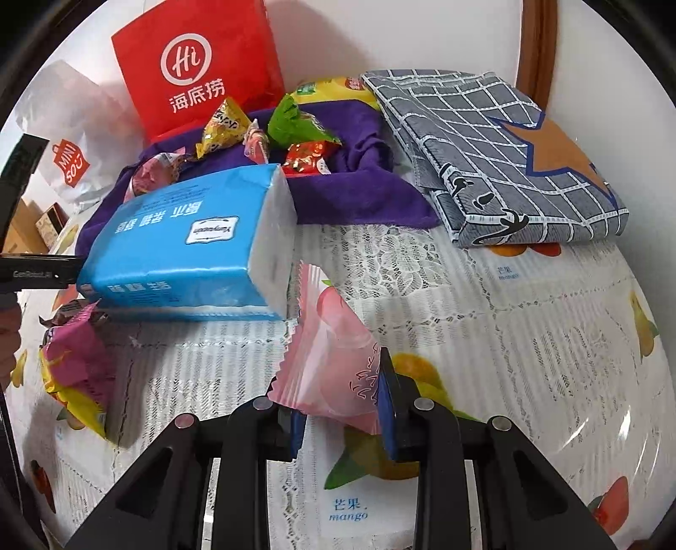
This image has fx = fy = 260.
Who is nearer to the camera, pixel 365,183 or the pink peach sachet located at 330,360?
the pink peach sachet located at 330,360

Estimate the distance between the camera and pixel 531,155.
21.0 centimeters

Distance from camera to pixel 418,118: does it exceed 8.4 centimeters? Return a boolean.
true

Distance of pixel 531,155 relative to pixel 181,330?
37.4 centimeters

Checking: how far is pixel 419,313 from my camera right now?
14.4 centimeters

Going by depth from the camera, is pixel 295,73 the nearer one relative to pixel 352,284? Return a boolean.
false

How far is pixel 181,330 from where the picture was taken?
14.8 centimeters

